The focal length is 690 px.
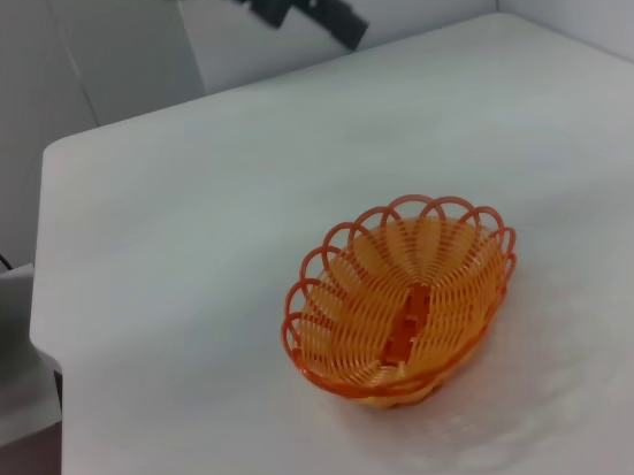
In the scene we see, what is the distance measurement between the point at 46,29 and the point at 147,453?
896mm

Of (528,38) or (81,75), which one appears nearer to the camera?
(528,38)

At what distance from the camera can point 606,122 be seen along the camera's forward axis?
61.2 cm

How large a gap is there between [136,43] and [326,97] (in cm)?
47.4

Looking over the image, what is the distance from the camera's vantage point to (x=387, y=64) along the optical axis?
857mm

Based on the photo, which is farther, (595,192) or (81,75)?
(81,75)

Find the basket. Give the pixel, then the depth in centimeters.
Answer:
(412, 307), 44.8 centimeters

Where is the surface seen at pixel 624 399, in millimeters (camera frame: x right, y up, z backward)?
(158, -84, -356)

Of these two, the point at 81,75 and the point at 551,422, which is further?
the point at 81,75

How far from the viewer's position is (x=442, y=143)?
2.119 ft

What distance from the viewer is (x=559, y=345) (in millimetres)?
397

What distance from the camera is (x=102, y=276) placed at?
1.868 feet

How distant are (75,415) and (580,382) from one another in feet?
0.979

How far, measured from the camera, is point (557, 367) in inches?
15.09

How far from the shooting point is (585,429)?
34.5 cm

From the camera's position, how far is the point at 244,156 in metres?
0.713

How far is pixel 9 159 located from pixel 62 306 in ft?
2.413

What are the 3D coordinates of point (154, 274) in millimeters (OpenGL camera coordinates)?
(-128, -29, -555)
